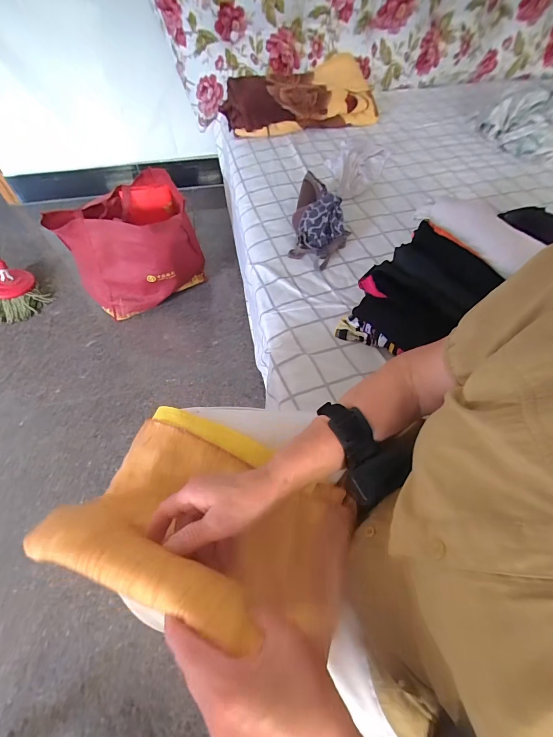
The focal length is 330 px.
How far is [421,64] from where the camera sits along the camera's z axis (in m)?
1.30

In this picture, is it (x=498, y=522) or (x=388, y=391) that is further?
(x=388, y=391)

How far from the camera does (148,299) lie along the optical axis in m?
1.17

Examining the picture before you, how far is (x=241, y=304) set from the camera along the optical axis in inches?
48.52

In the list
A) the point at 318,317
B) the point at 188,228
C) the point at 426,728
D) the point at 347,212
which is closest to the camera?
the point at 426,728

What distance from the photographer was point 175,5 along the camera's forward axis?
1.13 meters

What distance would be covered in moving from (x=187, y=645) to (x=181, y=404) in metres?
0.83

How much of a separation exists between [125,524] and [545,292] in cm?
39.6

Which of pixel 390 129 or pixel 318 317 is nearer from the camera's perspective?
pixel 318 317

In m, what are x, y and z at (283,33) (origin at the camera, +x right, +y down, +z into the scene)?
(0.026, -1.176, 1.167)

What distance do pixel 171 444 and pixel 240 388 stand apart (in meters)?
0.61

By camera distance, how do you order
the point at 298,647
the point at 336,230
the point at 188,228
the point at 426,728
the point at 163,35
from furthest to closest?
the point at 163,35, the point at 188,228, the point at 336,230, the point at 426,728, the point at 298,647

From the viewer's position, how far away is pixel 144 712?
2.042 feet

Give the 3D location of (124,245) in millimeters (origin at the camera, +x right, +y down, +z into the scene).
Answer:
(-460, -373, 1006)

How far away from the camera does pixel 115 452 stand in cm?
91.6

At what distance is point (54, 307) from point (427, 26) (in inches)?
67.82

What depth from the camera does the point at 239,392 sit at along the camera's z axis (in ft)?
3.33

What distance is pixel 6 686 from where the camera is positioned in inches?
25.90

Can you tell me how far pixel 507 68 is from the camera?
4.620ft

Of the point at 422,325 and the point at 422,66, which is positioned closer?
the point at 422,325

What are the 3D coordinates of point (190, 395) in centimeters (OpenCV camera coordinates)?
(-26.4, 8.3, 102.5)

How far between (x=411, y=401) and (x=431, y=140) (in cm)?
115.6

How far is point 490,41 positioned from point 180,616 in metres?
2.05
